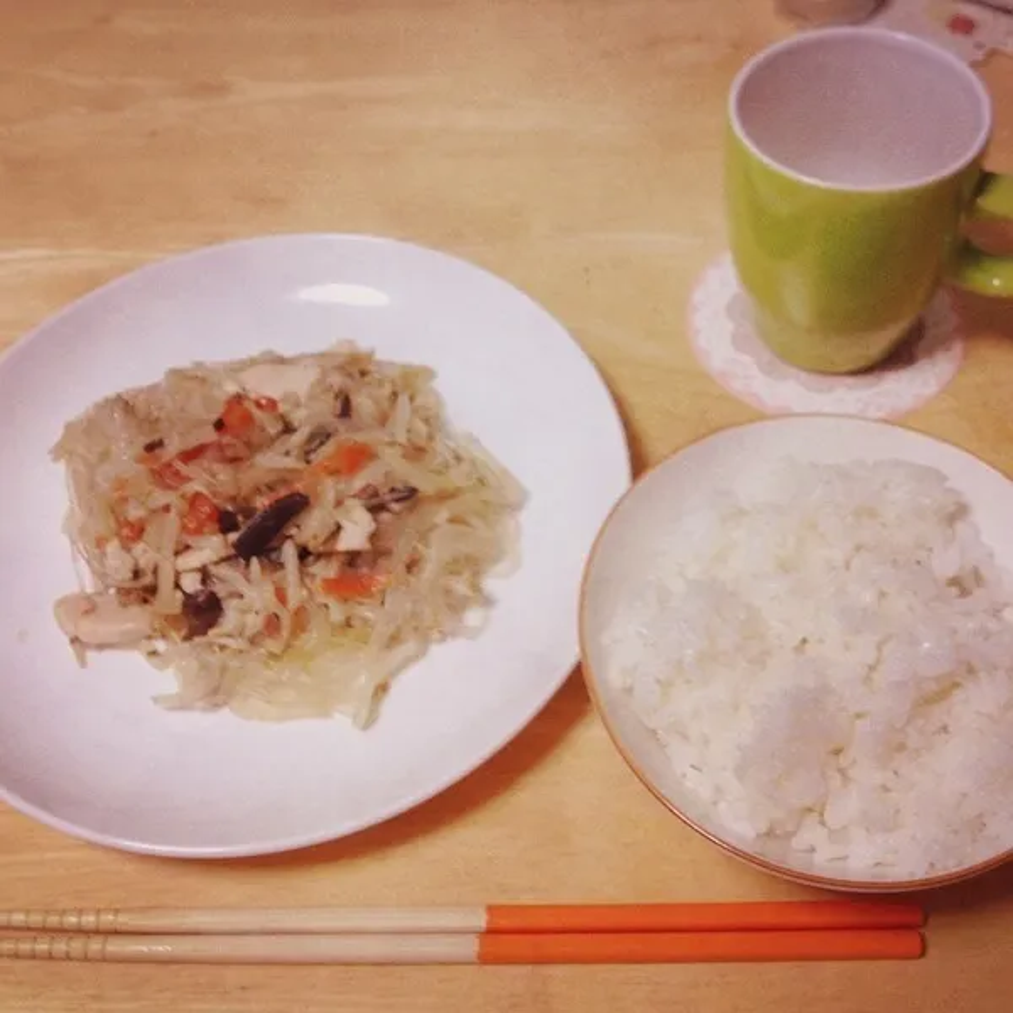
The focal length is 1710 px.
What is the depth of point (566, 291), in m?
0.592
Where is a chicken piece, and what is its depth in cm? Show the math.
Position in the image: (103, 620)
Edge pixels: (53, 610), (152, 627)
Apparent span = sqrt((152 - 53)^2 + (627 - 610)^2) = 100 px
True span: about 3.0 cm
Distance = focal length * true span / apparent span = 1710 * 3.0 / 100 = 51.3 cm
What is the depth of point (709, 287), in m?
0.587
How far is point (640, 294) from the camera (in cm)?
58.9
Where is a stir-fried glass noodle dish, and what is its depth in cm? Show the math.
Position in the image: (281, 530)
Edge pixels: (68, 534), (517, 520)
Apparent span = sqrt((517 - 68)^2 + (534 - 520)^2) = 449 px
True span: about 13.7 cm
Distance = focal length * true span / apparent span = 1710 * 13.7 / 449 = 52.2 cm
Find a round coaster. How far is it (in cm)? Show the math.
Position in the image: (817, 389)
Edge pixels: (693, 338), (949, 379)
Apparent span = sqrt((949 - 693)^2 + (379 - 338)^2) = 259 px
True span: about 8.5 cm
Distance = focal length * true span / apparent span = 1710 * 8.5 / 259 = 56.1 cm
